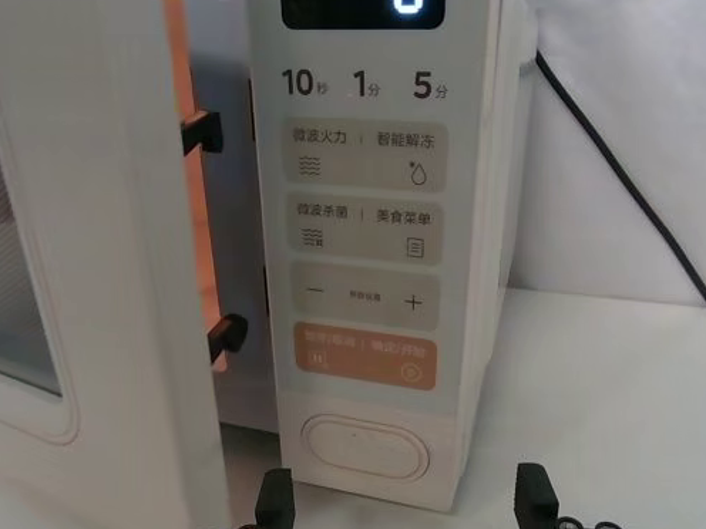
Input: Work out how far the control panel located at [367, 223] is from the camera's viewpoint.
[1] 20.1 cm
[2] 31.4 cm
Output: [1]
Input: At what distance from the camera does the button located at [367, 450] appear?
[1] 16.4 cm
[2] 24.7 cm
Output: [2]
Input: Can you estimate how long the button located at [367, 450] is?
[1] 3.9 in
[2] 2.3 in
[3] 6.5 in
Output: [2]
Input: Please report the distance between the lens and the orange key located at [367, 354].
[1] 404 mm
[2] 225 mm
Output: [2]
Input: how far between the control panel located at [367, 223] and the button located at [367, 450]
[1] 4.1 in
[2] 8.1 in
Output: [1]
